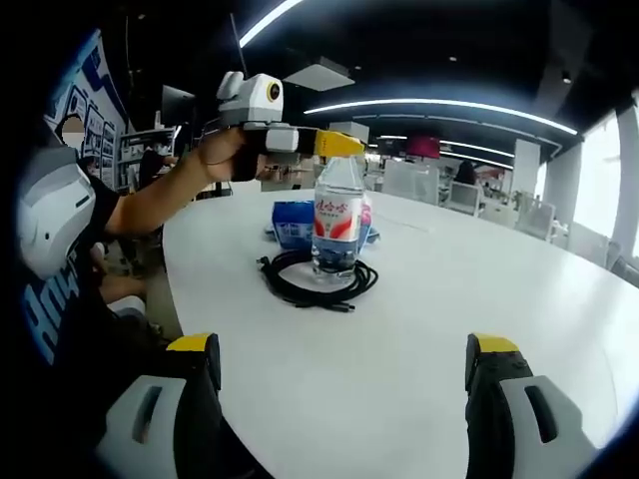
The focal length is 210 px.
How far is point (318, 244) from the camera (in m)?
0.255
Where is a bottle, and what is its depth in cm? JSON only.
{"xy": [340, 184], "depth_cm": 22.8}
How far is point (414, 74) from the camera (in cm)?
218.6
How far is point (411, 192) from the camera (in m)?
1.592
